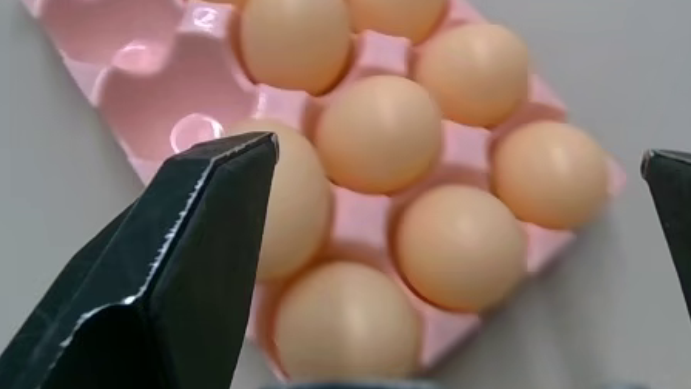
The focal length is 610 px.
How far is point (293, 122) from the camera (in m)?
0.201
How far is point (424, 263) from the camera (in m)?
0.184
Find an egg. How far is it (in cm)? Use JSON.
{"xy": [347, 324], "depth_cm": 16.5}
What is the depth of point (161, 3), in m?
0.233
